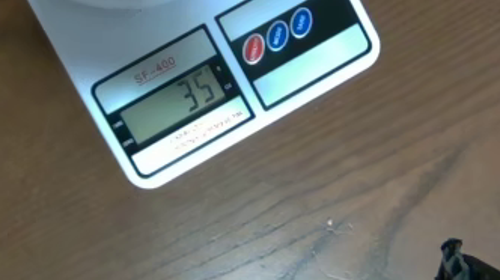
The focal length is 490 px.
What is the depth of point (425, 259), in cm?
26.5
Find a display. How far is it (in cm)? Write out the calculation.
Pixel: (195, 92)
Endpoints: (128, 129), (217, 79)
Size in the image = √((217 − 128)² + (129 − 79)²) = 102 px
True size ≈ 5.2 cm
Depth = focal length × true size ÷ size in the image = 490 × 5.2 ÷ 102 = 25.0 cm
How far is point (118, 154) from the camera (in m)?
0.248
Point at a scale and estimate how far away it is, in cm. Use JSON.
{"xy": [208, 27], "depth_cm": 25.1}
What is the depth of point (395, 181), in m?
0.268
